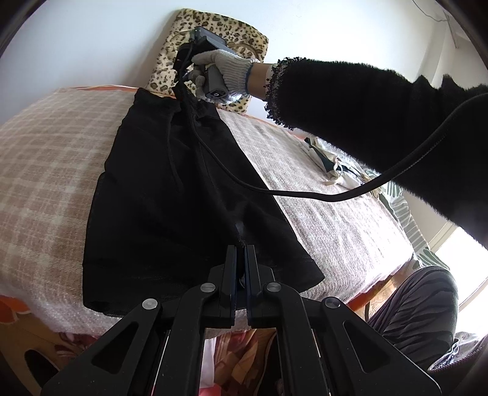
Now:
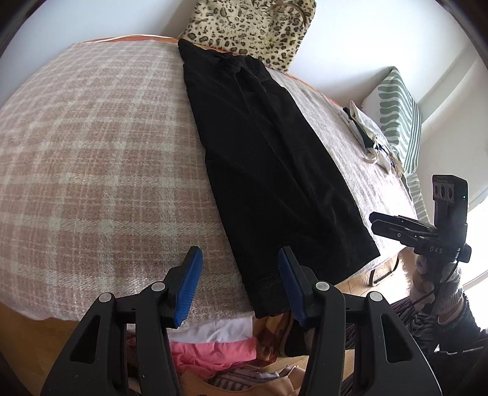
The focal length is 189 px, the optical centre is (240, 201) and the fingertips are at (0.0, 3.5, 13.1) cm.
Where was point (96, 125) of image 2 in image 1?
[45, 151]
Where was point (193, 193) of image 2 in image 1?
[84, 198]
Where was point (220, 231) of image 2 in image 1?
[85, 227]
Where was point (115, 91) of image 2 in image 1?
[68, 128]
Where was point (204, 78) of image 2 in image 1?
[137, 116]
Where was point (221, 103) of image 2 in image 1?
[141, 135]
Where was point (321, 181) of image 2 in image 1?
[233, 194]
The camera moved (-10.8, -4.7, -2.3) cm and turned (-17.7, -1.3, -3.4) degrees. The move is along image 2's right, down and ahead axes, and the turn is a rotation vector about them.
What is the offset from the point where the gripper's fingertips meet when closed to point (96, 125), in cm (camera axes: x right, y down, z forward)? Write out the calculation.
Same point in image 1: (45, 151)
Lens distortion: too large to triangulate
Estimated depth ~ 14.4 cm
Right of the camera ~ -15.3 cm
Down from the camera ~ -8.1 cm
From the fingertips = (right, down, depth) - fingertips = (-15.3, -8.1, 14.4) - (0.0, 3.5, 13.1) = (-15.3, -11.6, 1.3) cm
Between the fingers? no
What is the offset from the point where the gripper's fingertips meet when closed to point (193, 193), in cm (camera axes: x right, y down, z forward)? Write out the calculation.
Same point in image 1: (84, 198)
Lens distortion: too large to triangulate
Estimated depth ~ 15.4 cm
Right of the camera = (x - centre x) * depth / focal length = (193 - 240) * 15.4 / 189 = -3.8 cm
Down from the camera = (y - centre y) * depth / focal length = (193 - 201) * 15.4 / 189 = -0.7 cm
From the fingertips = (right, down, depth) - fingertips = (-3.8, -0.7, 15.4) - (0.0, 3.5, 13.1) = (-3.8, -4.2, 2.3) cm
Between the fingers? no
